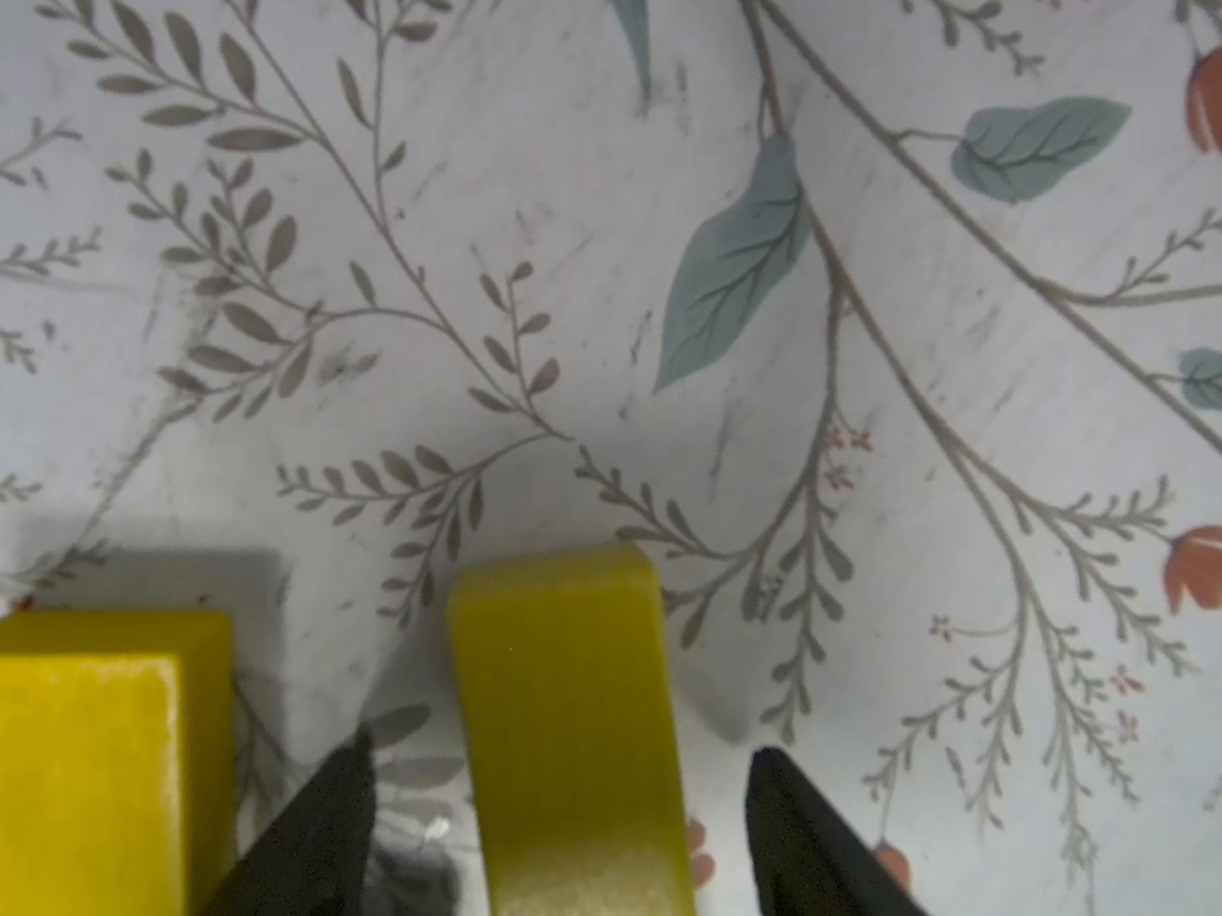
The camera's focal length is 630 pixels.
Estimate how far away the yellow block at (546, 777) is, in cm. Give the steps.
Real size ≈ 2.7 cm
Edge pixels: (474, 786), (677, 763)
Size in the image = sqrt((677 - 474)^2 + (786 - 763)^2) = 204 px
Depth = focal length * real size / size in the image = 630 * 2.7 / 204 = 8.3 cm
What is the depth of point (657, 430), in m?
0.10
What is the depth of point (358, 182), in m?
0.09
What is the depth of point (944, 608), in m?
0.11
